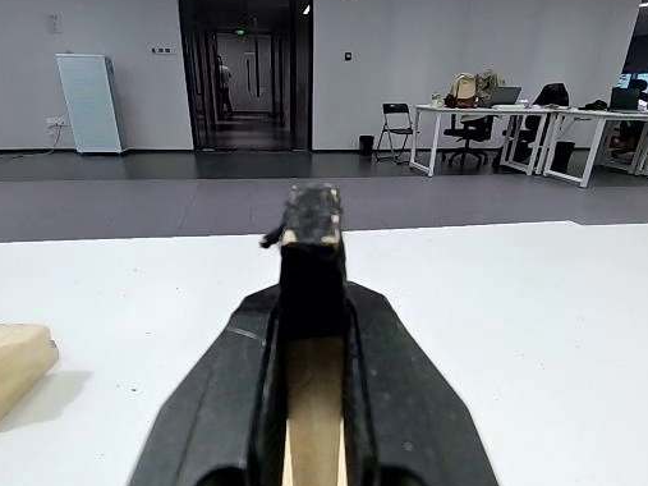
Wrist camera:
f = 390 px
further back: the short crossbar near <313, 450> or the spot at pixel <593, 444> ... The spot at pixel <593, 444>
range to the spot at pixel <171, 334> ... 289 mm
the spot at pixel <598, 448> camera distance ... 200 mm
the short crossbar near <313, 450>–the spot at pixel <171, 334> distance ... 234 mm
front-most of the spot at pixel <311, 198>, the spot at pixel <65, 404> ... The spot at pixel <311, 198>
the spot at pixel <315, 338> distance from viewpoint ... 76 mm
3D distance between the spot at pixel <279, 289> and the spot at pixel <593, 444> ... 217 mm
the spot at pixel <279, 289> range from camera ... 81 mm
